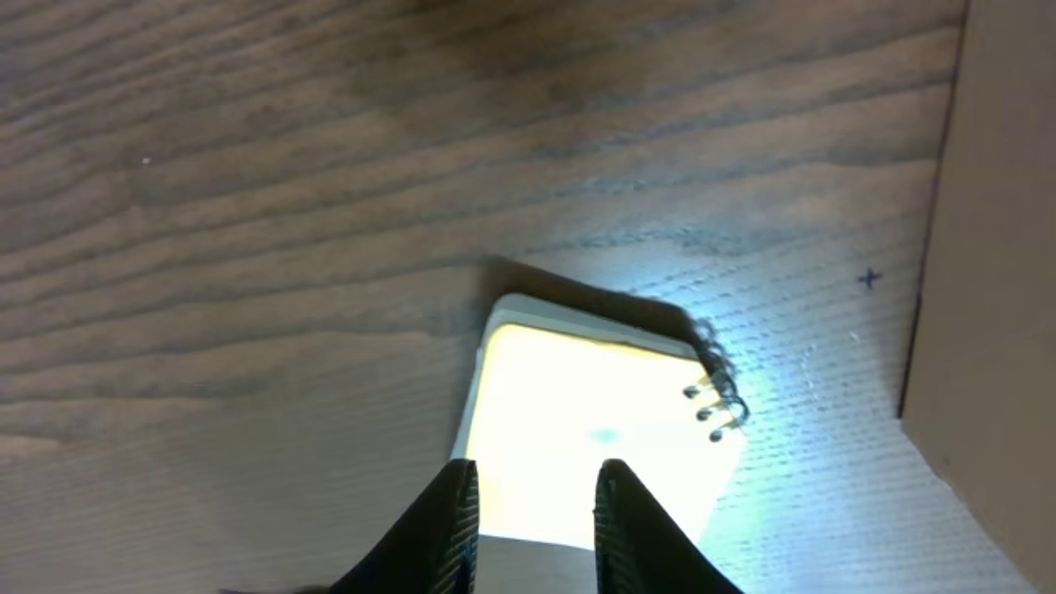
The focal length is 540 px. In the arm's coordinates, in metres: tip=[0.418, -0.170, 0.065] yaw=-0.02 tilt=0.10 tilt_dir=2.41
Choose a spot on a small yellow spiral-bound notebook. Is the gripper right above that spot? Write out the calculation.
Small yellow spiral-bound notebook: at (591, 393)
Where the gripper would land: (544, 344)
Offset right in the picture ~ 0.013 m
Offset up in the picture ~ -0.015 m
Picture right, in the arm's axes = (cos(yaw), sin(yaw)) = (cos(-0.02), sin(-0.02)) = (1.000, -0.020)
Picture up, in the arm's axes = (-sin(yaw), cos(yaw)) = (0.020, 1.000)
Move = offset right * picture right + offset up * picture up = 0.013 * (1.000, -0.020) + (-0.015) * (0.020, 1.000) = (0.013, -0.015) m
Target = tip + move = (0.418, -0.170) + (0.013, -0.015) = (0.431, -0.185) m
Distance to move = sqrt(0.013**2 + (-0.015)**2) = 0.01985 m
Lined up (within 0.02 m)? 0.01985 < 0.02, so yes
